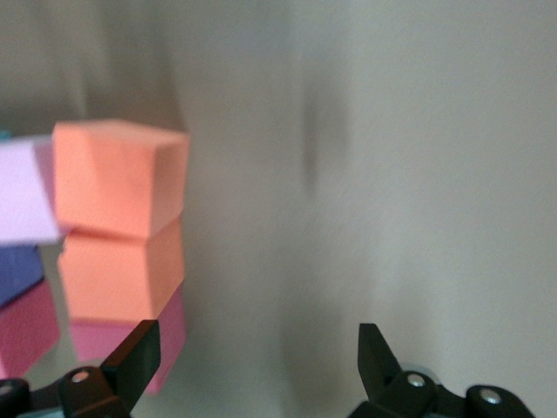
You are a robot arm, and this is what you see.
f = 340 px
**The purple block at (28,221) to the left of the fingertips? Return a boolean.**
True

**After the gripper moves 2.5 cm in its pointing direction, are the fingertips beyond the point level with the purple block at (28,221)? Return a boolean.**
False

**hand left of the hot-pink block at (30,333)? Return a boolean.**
False

